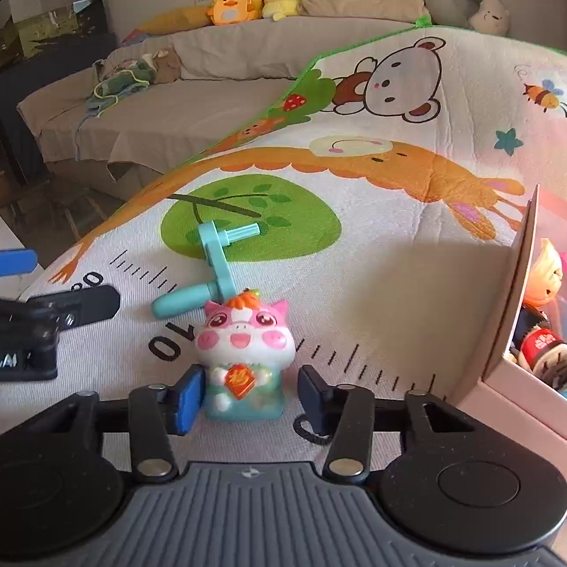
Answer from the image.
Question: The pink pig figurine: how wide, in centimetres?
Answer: Approx. 4.1 cm

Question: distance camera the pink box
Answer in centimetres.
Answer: Approx. 9.5 cm

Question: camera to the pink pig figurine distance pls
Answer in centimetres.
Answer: Approx. 13.3 cm

